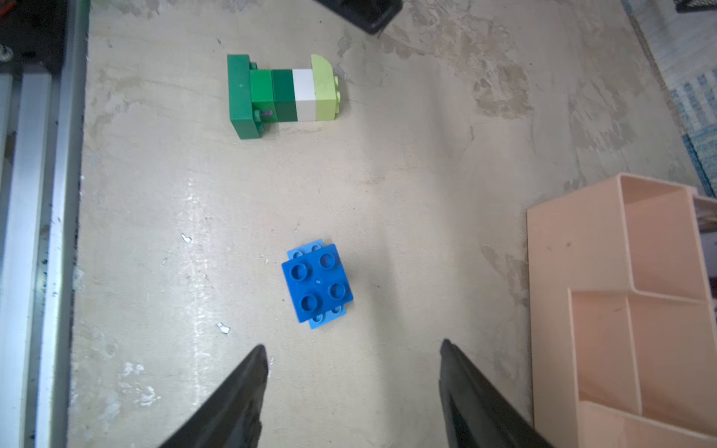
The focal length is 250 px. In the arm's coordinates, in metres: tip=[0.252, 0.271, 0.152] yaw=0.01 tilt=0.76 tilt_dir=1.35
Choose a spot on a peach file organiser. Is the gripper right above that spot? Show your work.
Peach file organiser: pixel (623, 332)
Spot straight below the gripper: (323, 327)
Offset right in the image ≈ 0.229 m
Offset up in the image ≈ 0.001 m
Image right, in the arm's axes = (cos(yaw), sin(yaw)) = (cos(0.01), sin(0.01)) = (1.000, 0.010)
Image up, in the arm's axes = (-sin(yaw), cos(yaw)) = (-0.010, 1.000)
Move = offset right * image right + offset up * image up = 0.229 * (1.000, 0.010) + 0.001 * (-0.010, 1.000) = (0.229, 0.003) m
New position = tip + move = (0.252, 0.271) + (0.229, 0.003) = (0.481, 0.274) m
Length of the move = sqrt(0.229^2 + 0.003^2) = 0.229 m
Lined up (within 0.02 m)? 0.229 >= 0.02, so no
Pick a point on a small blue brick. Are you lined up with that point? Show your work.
Small blue brick: pixel (317, 282)
Spot straight below the gripper: (323, 327)
Offset right in the image ≈ -0.013 m
Offset up in the image ≈ 0.030 m
Image right, in the arm's axes = (cos(yaw), sin(yaw)) = (cos(0.01), sin(0.01)) = (1.000, 0.010)
Image up, in the arm's axes = (-sin(yaw), cos(yaw)) = (-0.010, 1.000)
Move = offset right * image right + offset up * image up = -0.013 * (1.000, 0.010) + 0.030 * (-0.010, 1.000) = (-0.013, 0.030) m
New position = tip + move = (0.252, 0.271) + (-0.013, 0.030) = (0.239, 0.301) m
Length of the move = sqrt((-0.013)^2 + 0.030^2) = 0.033 m
Lined up (within 0.02 m)? 0.033 >= 0.02, so no
